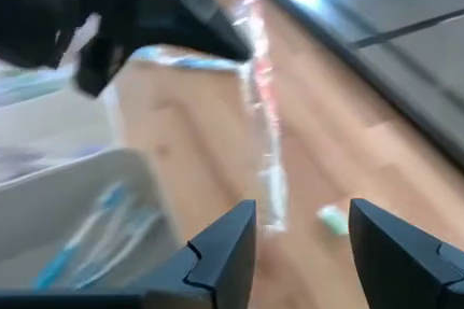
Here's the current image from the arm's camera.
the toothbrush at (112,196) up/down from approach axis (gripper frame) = down by 0.079 meters
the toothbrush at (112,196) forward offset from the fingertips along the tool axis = 0.170 meters
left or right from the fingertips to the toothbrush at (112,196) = left
